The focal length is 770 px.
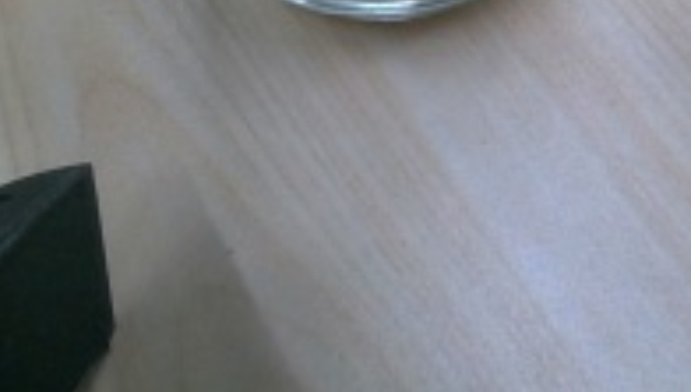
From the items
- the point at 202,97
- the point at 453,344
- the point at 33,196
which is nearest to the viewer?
the point at 33,196

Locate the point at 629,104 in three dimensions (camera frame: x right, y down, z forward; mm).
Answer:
(47, -15, 122)

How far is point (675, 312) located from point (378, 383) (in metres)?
0.04

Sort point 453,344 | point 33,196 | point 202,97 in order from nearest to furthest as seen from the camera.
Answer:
point 33,196 → point 453,344 → point 202,97

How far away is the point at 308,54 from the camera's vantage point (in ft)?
0.43

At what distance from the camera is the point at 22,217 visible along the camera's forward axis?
0.247 ft

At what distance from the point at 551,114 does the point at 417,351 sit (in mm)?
44

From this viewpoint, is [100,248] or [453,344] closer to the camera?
[100,248]

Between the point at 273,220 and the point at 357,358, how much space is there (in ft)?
0.08

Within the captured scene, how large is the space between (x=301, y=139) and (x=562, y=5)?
0.170ft

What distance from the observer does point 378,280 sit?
0.11 metres

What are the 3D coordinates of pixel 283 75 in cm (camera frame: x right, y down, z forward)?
(-1.0, -2.0, 13.0)

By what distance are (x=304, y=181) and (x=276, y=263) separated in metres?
0.01

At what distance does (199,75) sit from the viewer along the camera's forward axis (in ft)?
0.43

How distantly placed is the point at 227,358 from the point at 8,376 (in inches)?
1.64

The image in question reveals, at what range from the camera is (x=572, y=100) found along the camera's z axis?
12.3 centimetres

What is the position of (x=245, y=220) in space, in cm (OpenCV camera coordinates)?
(-1.5, 0.4, 12.0)

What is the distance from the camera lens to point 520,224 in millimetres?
116

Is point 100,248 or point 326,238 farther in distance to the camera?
point 326,238

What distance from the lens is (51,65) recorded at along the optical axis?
0.440ft

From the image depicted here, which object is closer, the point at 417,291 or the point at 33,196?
the point at 33,196

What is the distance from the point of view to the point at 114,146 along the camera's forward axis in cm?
12.7

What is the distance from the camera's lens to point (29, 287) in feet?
0.25
